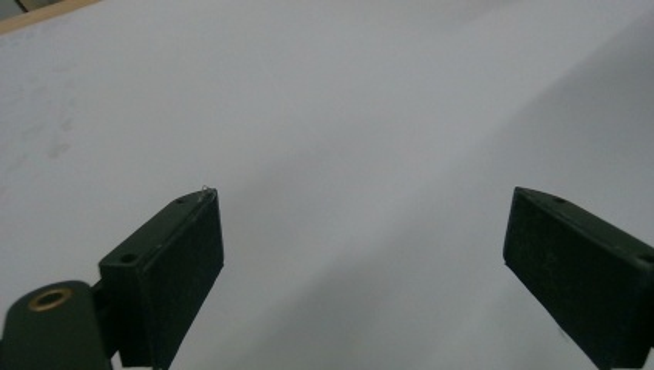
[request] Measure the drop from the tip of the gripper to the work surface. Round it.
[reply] 4 cm
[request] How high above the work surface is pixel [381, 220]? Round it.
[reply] 0 cm
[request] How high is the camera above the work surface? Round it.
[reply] 14 cm
